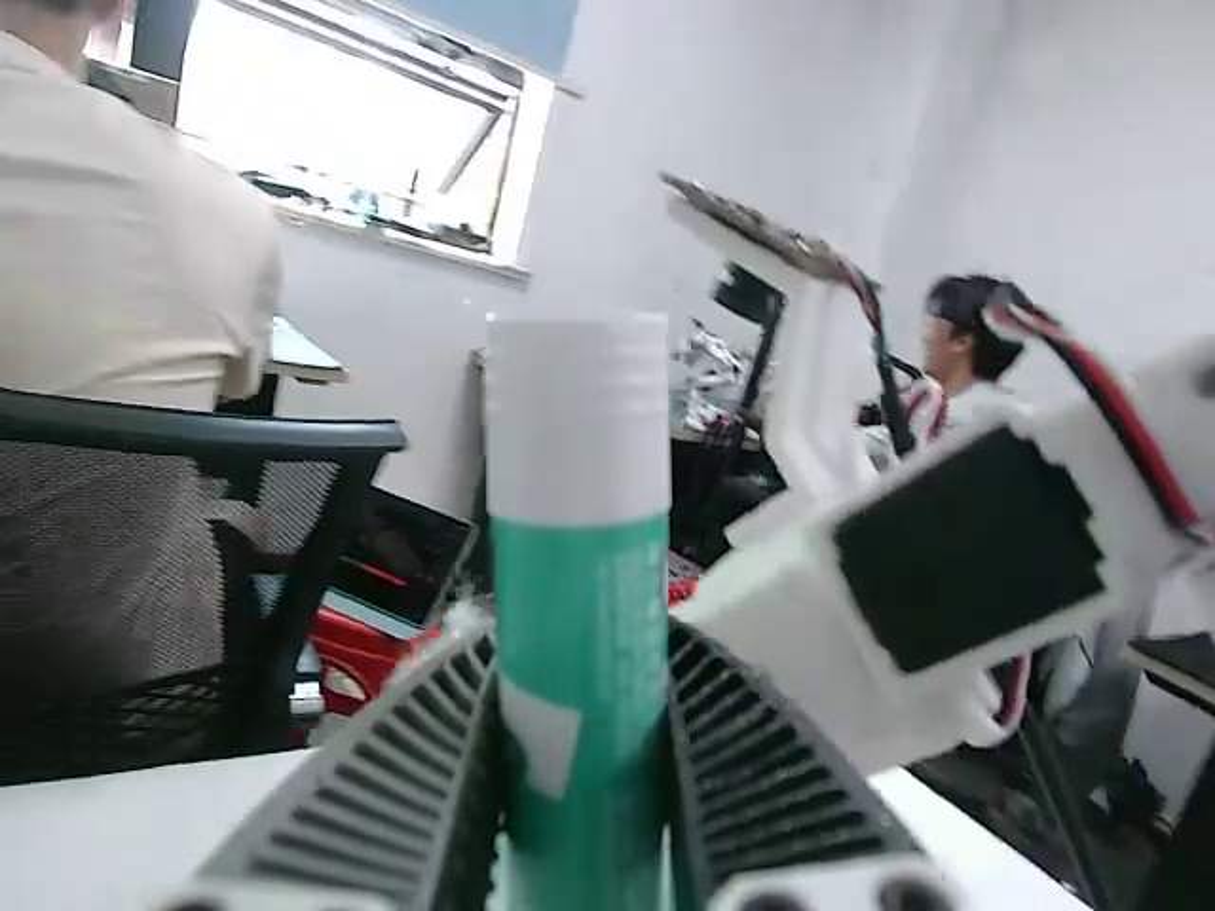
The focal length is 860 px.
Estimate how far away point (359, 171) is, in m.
2.035
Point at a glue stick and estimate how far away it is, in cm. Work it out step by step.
Position in the image: (579, 627)
Edges: (496, 611), (665, 611)
Size in pixels = 665 - 496 = 169 px
Real size ≈ 2.1 cm
Depth = focal length × real size / size in pixels = 860 × 2.1 / 169 = 10.7 cm
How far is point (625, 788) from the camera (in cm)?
10.6
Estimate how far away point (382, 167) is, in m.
2.058
